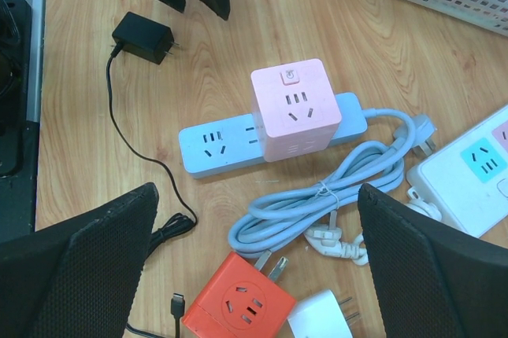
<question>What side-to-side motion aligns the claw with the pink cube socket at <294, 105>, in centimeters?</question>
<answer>2.4 right</answer>
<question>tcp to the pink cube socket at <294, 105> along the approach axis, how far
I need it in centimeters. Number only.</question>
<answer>10.9</answer>
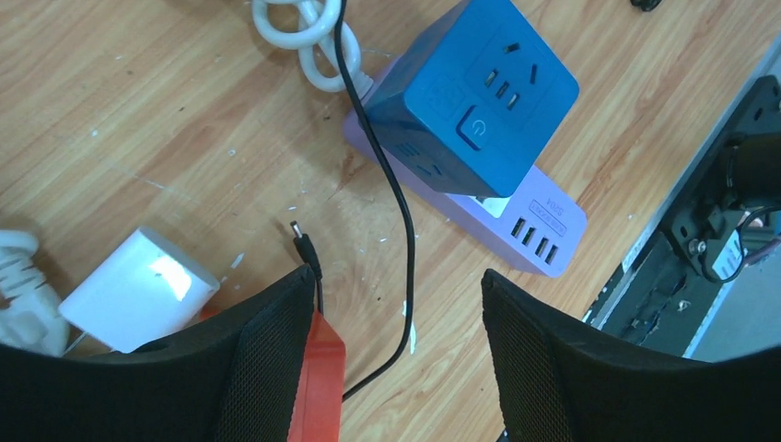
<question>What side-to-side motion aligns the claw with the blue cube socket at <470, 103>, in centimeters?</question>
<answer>2.6 right</answer>
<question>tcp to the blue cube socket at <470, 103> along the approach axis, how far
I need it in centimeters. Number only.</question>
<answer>4.5</answer>
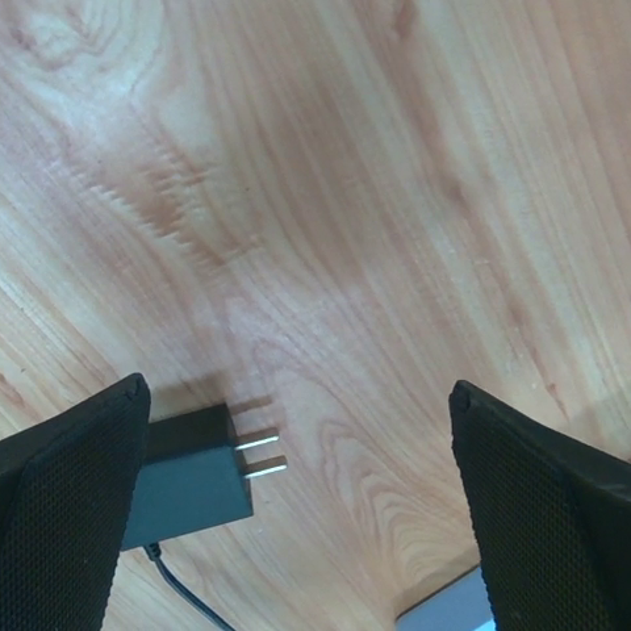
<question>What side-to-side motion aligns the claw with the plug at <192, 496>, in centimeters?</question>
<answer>3.4 left</answer>
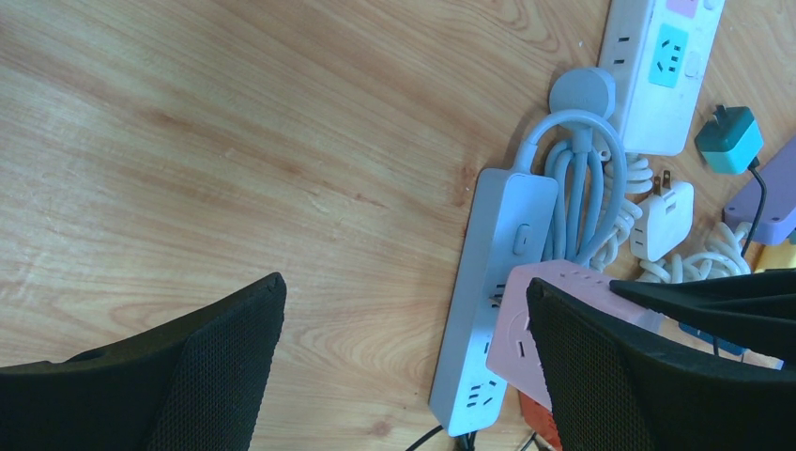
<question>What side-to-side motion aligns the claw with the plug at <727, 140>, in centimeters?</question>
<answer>26.6 right</answer>
